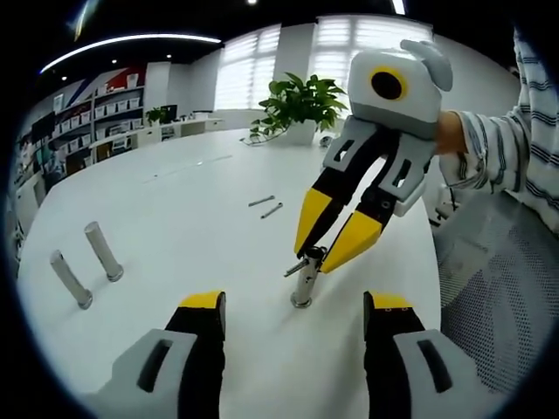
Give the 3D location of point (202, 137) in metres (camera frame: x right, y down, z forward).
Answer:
(-0.482, -0.413, 0.864)

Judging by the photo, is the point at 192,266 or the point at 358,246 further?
the point at 192,266

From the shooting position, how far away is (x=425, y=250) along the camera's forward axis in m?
0.235

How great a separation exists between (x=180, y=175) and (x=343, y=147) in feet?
1.261

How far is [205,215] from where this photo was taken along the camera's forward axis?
25.3 centimetres

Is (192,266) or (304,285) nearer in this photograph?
(304,285)

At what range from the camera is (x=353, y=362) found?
0.103m

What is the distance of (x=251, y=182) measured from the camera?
37.2 cm

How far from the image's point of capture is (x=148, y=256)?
0.165m

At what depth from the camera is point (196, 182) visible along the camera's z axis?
34.8cm

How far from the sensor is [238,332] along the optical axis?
120 mm

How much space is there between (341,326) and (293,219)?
0.557ft

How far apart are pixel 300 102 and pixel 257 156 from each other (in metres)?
0.371

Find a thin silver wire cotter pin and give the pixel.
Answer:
[296,267]

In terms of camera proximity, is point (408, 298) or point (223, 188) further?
point (223, 188)

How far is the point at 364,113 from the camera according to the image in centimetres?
12.9

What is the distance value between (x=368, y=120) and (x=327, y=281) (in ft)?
0.523

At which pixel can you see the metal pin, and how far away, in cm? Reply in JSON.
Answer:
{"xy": [305, 283], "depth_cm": 13.1}

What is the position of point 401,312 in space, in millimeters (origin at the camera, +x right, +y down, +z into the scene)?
(57, 51, 73)
